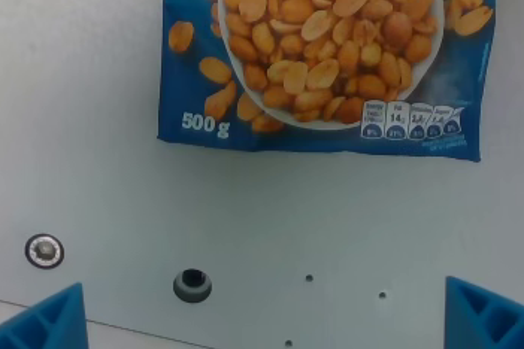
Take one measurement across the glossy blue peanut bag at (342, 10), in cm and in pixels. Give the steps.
Physical span ≈ 12.9 cm
Opposite edges: (164, 4), (494, 16)
Span in pixels = sqrt((494 - 164)^2 + (16 - 4)^2) = 330 px
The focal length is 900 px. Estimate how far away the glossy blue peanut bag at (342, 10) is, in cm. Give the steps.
Depth = focal length * physical span / span in pixels = 900 * 12.9 / 330 = 35.2 cm
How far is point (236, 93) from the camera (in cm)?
37.2
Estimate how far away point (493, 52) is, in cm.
38.5
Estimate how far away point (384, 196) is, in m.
0.41
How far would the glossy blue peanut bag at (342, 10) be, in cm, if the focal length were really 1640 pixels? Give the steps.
Depth = focal length * physical span / span in pixels = 1640 * 12.9 / 330 = 64.1 cm
